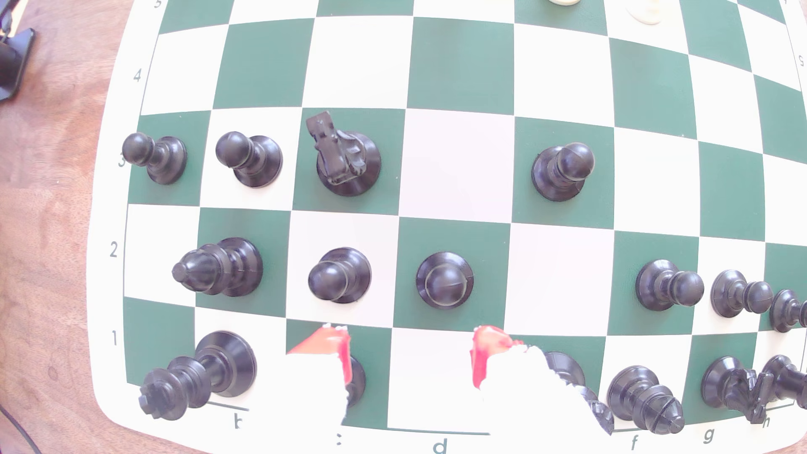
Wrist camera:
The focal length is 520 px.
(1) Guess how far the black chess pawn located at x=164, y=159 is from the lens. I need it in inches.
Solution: 6.4 inches
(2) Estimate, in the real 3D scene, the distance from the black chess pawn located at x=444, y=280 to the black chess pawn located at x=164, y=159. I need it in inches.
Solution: 4.3 inches
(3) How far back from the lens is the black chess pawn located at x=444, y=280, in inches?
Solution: 5.6 inches
